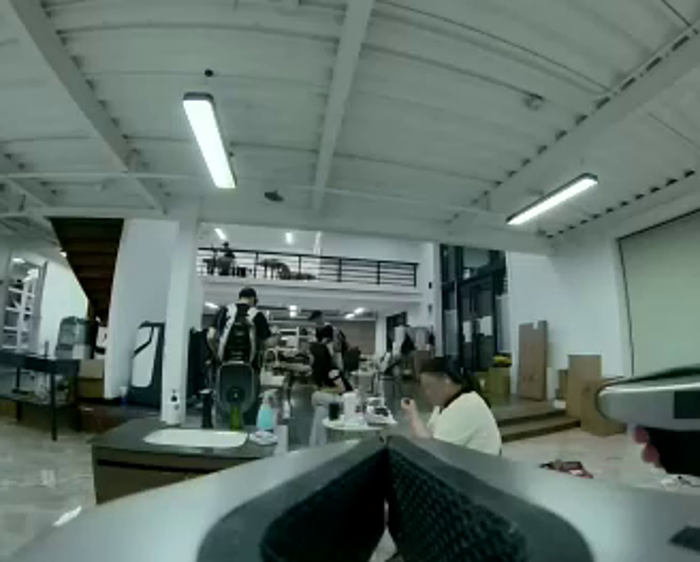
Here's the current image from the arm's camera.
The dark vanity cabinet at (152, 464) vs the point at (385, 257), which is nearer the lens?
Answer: dark vanity cabinet at (152, 464)
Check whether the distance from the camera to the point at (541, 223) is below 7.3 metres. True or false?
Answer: true
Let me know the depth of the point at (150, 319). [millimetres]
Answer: 4002
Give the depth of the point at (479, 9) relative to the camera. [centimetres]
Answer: 130.3
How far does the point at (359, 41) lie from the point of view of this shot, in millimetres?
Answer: 1446
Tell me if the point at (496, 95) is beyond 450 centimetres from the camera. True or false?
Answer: false
